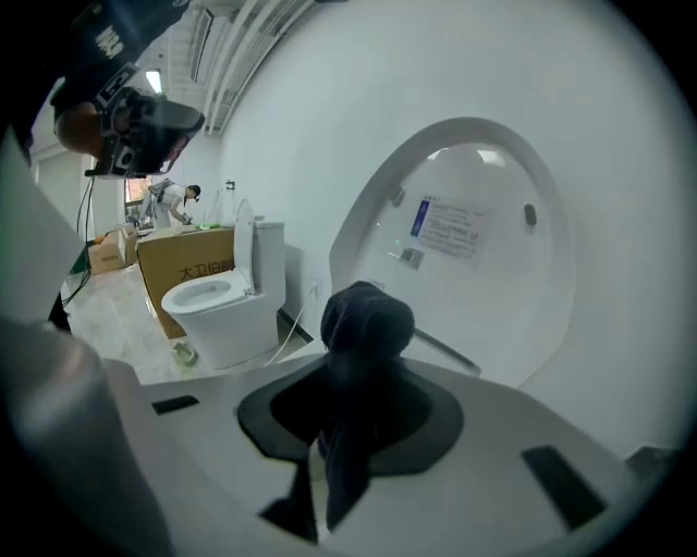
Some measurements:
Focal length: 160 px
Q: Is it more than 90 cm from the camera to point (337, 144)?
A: No.
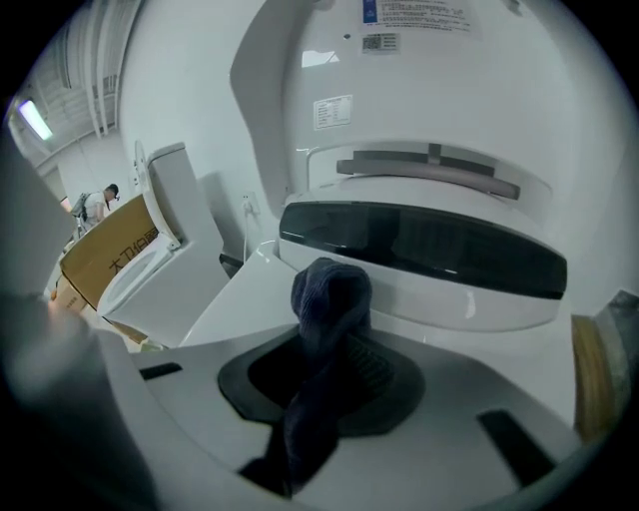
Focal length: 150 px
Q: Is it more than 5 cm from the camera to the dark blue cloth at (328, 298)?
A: Yes.
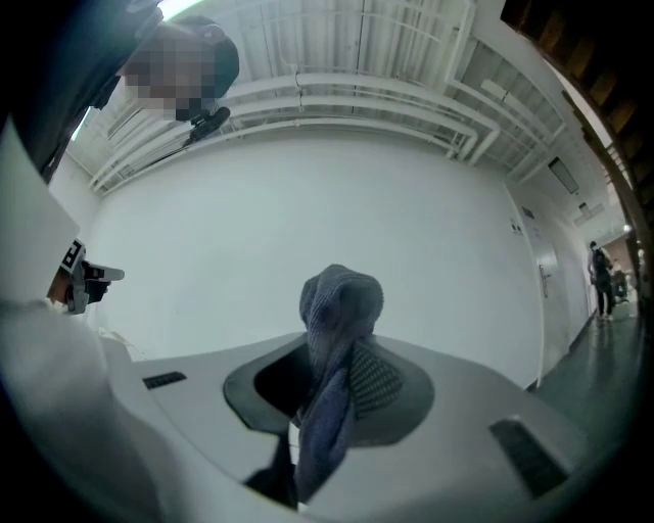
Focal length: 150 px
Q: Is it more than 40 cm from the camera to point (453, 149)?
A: Yes.
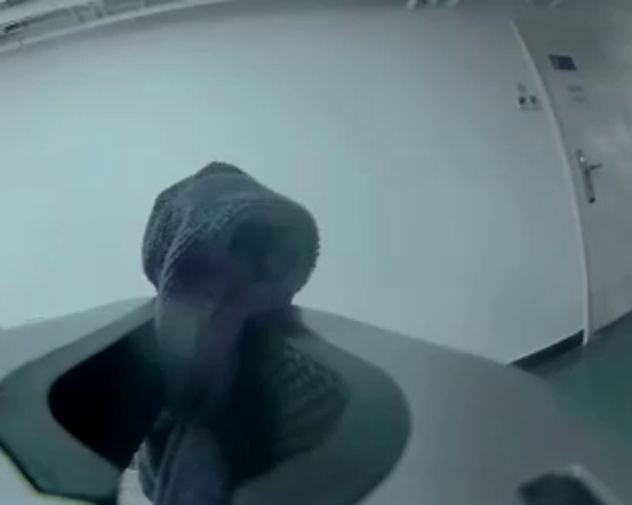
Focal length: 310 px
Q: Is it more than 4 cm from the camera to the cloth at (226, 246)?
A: Yes.
